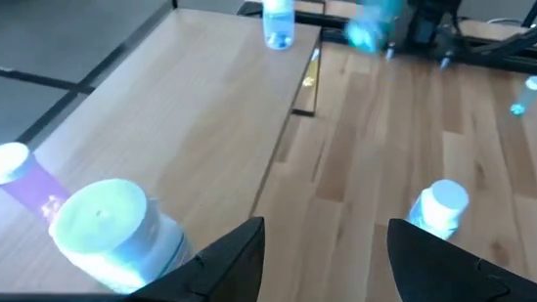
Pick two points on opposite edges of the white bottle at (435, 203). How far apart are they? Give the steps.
True span ≈ 4.6 cm
Endpoints: (420, 196), (460, 216)
Apparent span = sqrt((460 - 420)^2 + (216 - 196)^2) = 45 px
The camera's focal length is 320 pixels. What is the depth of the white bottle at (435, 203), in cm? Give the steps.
Depth = focal length * true span / apparent span = 320 * 4.6 / 45 = 32.7 cm
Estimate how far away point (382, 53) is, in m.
0.63
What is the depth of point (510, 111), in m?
0.54
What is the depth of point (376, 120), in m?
0.52
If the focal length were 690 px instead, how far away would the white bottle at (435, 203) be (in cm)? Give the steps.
Depth = focal length * true span / apparent span = 690 * 4.6 / 45 = 70.5 cm
